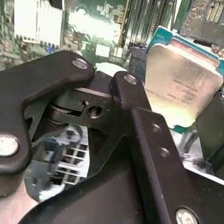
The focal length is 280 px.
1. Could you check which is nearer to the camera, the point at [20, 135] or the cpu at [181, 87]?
point at [20, 135]
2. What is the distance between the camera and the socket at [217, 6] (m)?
0.246
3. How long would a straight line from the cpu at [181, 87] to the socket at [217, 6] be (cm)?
14.6
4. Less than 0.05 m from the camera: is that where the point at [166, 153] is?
Nope
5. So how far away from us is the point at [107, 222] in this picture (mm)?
62
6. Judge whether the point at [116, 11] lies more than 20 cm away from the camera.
Yep
